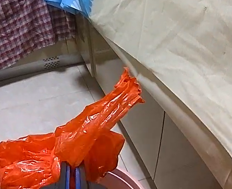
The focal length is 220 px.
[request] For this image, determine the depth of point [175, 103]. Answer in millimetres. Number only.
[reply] 208
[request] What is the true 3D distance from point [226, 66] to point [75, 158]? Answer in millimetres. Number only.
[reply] 123
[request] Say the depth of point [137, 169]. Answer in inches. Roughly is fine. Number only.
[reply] 26
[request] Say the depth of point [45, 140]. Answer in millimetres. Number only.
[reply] 149
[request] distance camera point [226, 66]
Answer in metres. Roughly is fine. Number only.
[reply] 0.14
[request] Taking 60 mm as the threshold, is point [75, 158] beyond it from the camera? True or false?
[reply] True
